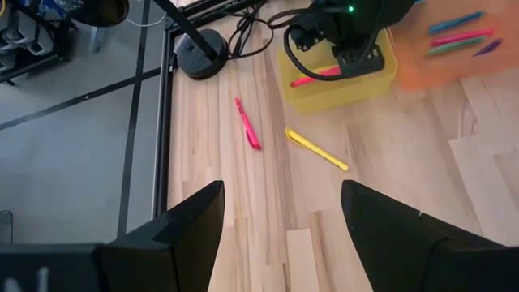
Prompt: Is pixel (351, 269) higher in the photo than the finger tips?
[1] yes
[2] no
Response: [2]

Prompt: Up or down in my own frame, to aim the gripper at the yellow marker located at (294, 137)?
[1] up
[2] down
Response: [2]

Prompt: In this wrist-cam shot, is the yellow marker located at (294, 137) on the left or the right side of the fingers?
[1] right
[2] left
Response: [1]

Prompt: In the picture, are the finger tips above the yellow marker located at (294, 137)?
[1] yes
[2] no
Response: [2]

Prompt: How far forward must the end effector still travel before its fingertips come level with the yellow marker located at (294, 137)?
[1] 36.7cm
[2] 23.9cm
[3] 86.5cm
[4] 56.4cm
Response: [1]

